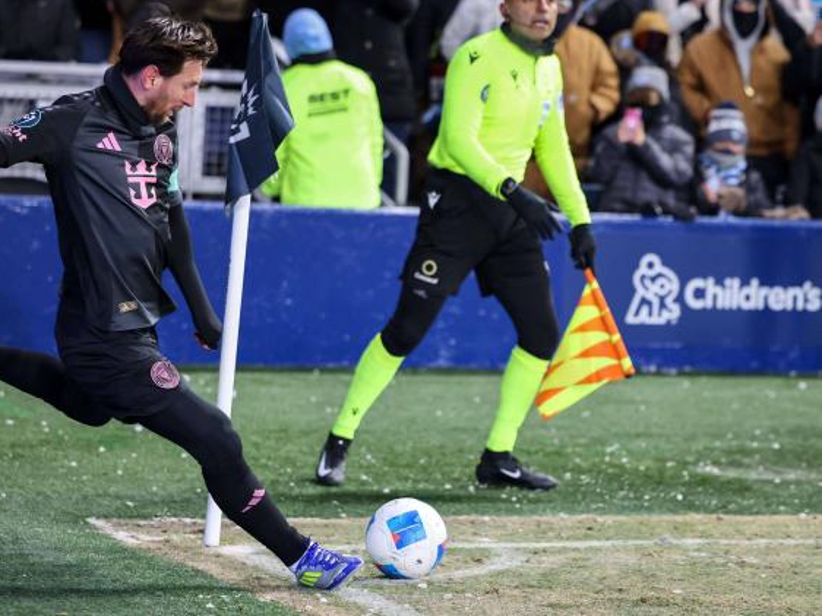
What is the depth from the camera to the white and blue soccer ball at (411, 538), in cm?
695.7
